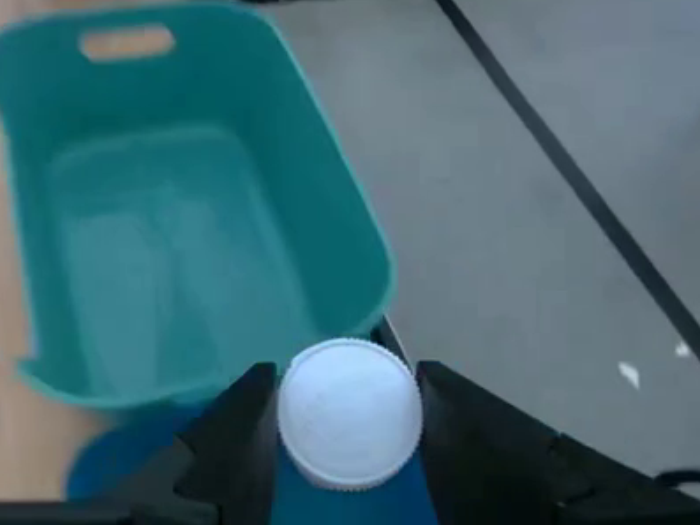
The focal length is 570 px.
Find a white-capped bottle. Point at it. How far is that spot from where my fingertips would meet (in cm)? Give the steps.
Where the fingertips would meet: at (342, 384), depth ≈ 10.9 cm
White-capped bottle: at (350, 414), depth ≈ 9.8 cm
Forward = object depth - fingertip depth = 9.8 - 10.9 = -1.1 cm
Right of the fingertips ≈ 0.0 cm
Down from the fingertips ≈ 0.3 cm
Distance = √(forward² + right² + down²) = √((-1.1)² + 0.0² + 0.3²) = 1.1 cm
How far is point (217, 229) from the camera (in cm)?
31.4
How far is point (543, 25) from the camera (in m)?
1.940
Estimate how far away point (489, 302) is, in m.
1.327
